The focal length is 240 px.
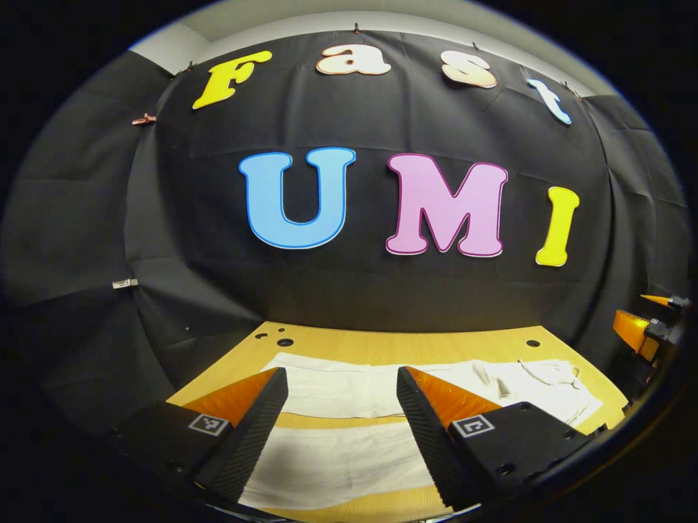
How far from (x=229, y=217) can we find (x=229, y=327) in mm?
472

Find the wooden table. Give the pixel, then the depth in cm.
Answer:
[388, 345], 67.9 cm

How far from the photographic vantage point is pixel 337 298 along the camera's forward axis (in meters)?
0.71

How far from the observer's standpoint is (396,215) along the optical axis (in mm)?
592

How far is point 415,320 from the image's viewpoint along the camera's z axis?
707 mm

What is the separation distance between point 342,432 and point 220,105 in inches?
41.95

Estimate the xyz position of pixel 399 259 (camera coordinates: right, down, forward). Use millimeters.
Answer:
(140, -6, 634)

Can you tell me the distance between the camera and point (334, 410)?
38.0 cm

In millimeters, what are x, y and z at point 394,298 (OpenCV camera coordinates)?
(137, 125, 684)

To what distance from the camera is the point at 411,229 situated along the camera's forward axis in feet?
1.95

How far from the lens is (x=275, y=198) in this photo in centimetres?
60.2

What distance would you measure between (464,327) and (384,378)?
373 mm

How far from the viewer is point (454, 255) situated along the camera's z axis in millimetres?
610

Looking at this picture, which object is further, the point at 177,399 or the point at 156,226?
the point at 156,226

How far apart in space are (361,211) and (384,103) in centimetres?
36.9

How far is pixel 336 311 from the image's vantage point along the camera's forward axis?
2.403 feet

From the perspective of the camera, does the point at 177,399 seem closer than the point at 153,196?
Yes

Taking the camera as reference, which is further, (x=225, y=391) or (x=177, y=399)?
(x=177, y=399)
